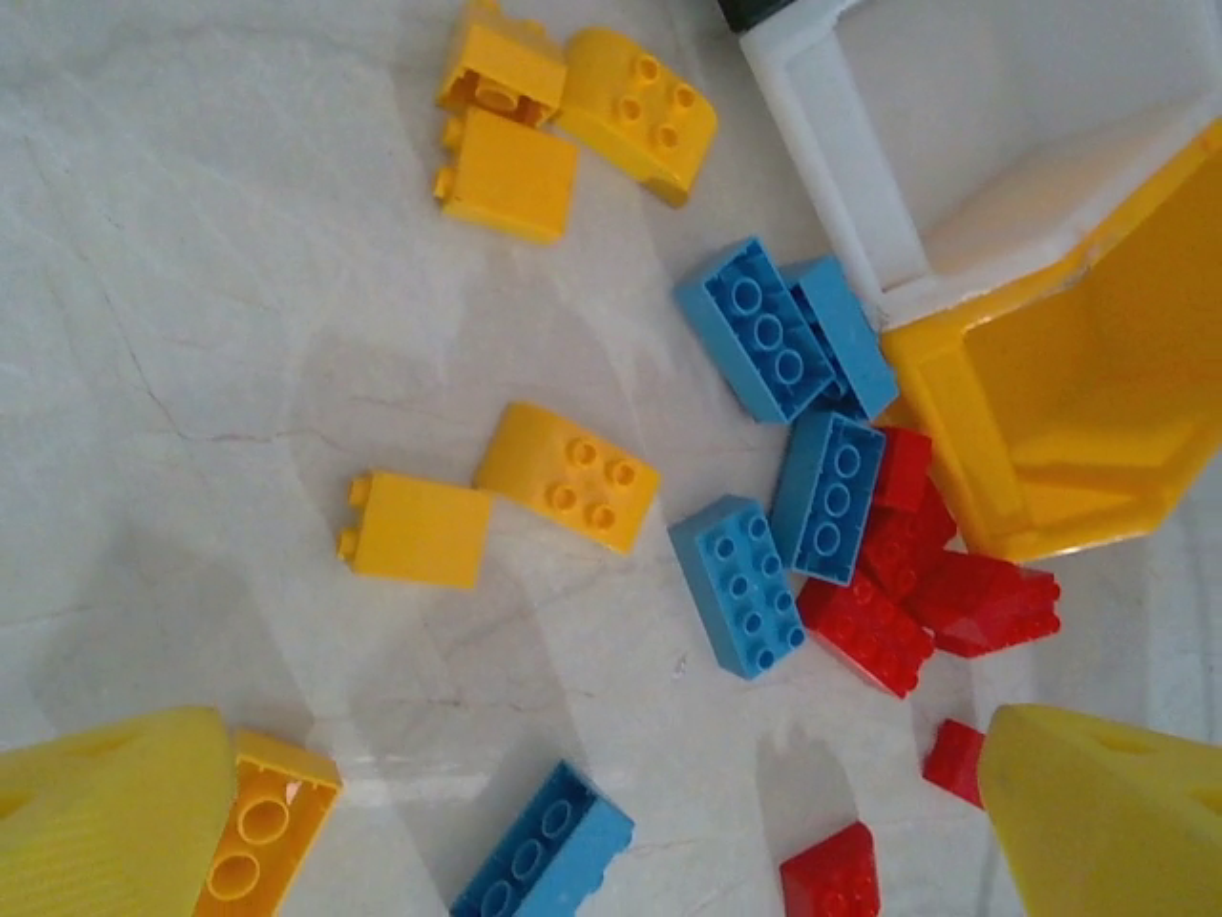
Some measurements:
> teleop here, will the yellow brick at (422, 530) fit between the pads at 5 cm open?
yep
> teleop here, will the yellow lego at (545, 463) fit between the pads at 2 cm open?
nope
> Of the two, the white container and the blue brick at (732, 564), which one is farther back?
white container
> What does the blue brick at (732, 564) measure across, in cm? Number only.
3.6
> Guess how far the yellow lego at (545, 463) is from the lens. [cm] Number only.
24.4
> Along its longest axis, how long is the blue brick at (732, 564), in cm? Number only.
6.6
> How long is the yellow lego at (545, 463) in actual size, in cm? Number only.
5.9
